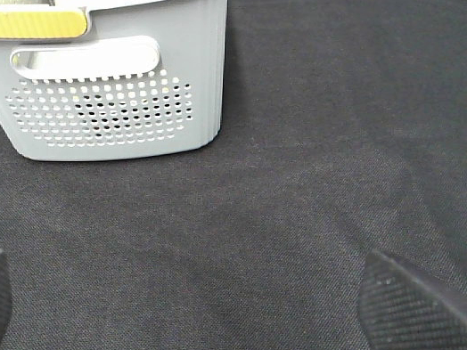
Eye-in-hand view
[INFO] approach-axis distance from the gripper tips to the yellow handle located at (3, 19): 24 cm
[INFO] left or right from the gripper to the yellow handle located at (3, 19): Left
